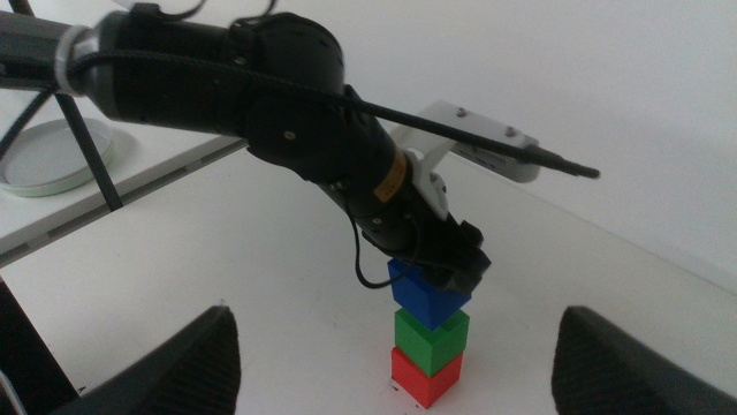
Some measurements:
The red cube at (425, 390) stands 2.4 inches high.
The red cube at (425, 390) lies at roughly 19.8 inches from the camera.
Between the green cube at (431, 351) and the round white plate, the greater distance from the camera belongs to the round white plate.
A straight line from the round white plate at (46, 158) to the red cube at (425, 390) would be 27.9 inches long.
